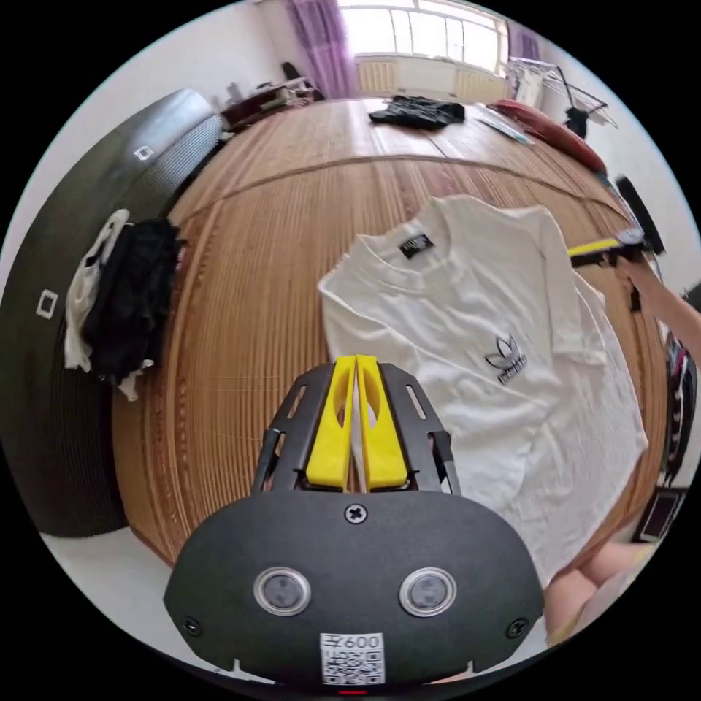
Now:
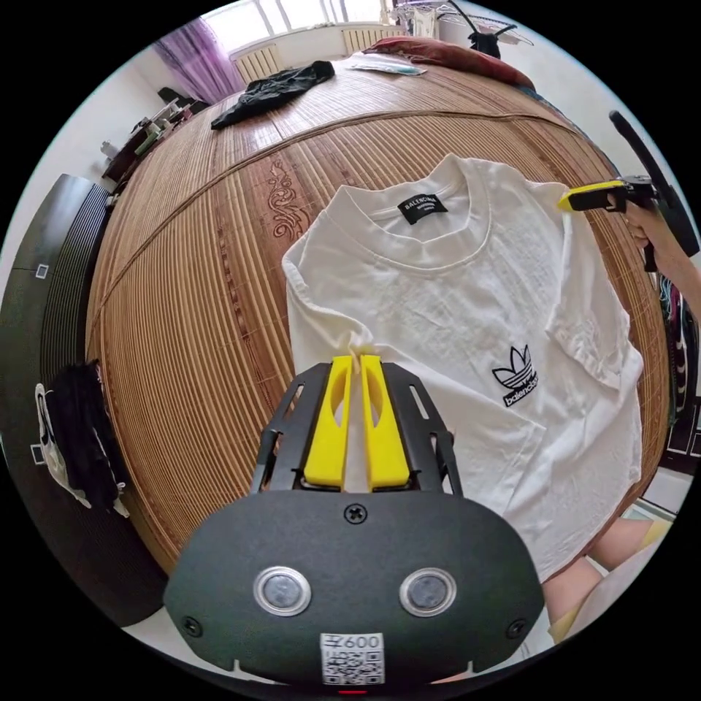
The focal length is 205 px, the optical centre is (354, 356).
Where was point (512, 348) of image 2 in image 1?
moved
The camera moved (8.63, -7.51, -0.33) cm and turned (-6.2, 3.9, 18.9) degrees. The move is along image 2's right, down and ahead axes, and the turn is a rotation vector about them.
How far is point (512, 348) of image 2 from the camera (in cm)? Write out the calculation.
In image 1: it moved, so can't triangulate
Depth by eye ≈ 18.4 cm
